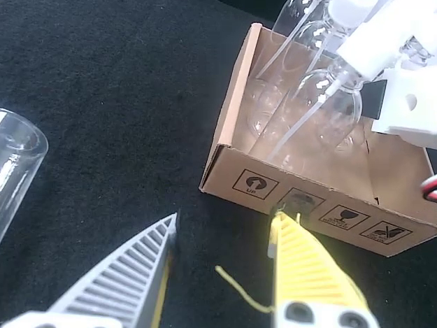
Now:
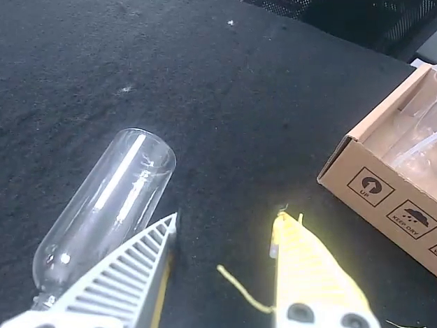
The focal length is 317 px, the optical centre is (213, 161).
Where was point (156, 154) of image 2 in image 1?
[23, 136]
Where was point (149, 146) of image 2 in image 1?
[11, 126]
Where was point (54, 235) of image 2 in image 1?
out of view
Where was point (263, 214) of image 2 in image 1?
[156, 188]
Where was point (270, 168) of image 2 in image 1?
[163, 141]
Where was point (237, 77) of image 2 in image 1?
[125, 48]
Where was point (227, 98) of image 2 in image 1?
[115, 70]
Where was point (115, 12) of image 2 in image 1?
out of view
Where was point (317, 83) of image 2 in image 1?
[211, 52]
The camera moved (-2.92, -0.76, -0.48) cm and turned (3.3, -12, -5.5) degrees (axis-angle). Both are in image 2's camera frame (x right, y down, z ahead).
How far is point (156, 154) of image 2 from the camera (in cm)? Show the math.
Same point in image 1: (23, 136)
Lens distortion: small
With the camera's turn undone = (23, 136) rotated by (-3.3, 12, 5.5) degrees = (107, 142)
Shift in x = 107 - 156 = -49 px
Pixels from centre = 107 - 213 = -106 px
Depth = (focal length * move right - pixels from centre * move ahead) / shift = (317 * (-2.92) - (-106) * (-0.48)) / (-49) = (-925.64 - 50.88) / (-49) = -976.52 / (-49) = 19.9 cm
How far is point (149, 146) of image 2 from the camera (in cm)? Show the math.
Same point in image 1: (11, 126)
Lens distortion: small
With the camera's turn undone = (11, 126) rotated by (-3.3, 12, 5.5) degrees = (98, 133)
Shift in x = 98 - 149 = -51 px
Pixels from centre = 98 - 213 = -115 px
Depth = (focal length * move right - pixels from centre * move ahead) / shift = (317 * (-2.92) - (-115) * (-0.48)) / (-51) = (-925.64 - 55.2) / (-51) = -980.84 / (-51) = 19.2 cm
